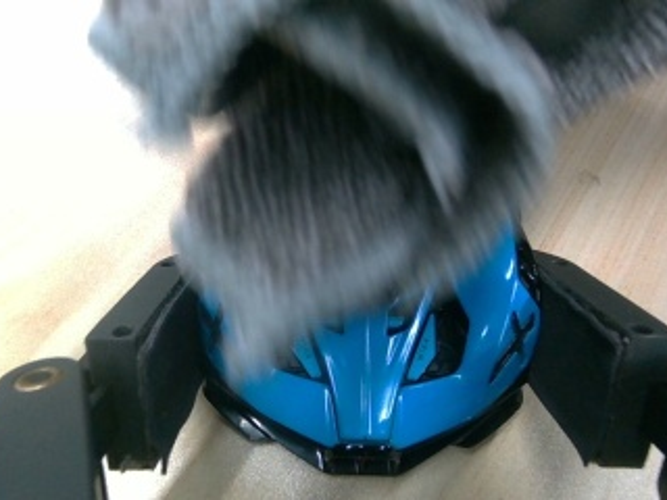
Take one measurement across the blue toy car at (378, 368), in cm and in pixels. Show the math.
Real span ≈ 5.8 cm
Edges: (215, 407), (535, 332)
Span in pixels = √((535 - 215)² + (407 - 332)²) = 329 px
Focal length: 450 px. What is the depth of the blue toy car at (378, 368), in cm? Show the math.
Depth = focal length × real span / span in pixels = 450 × 5.8 / 329 = 7.9 cm
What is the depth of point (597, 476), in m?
0.091
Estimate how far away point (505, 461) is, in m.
0.092
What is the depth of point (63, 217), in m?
0.124
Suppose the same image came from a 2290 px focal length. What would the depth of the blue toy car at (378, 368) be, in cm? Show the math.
Depth = focal length × real span / span in pixels = 2290 × 5.8 / 329 = 40.4 cm
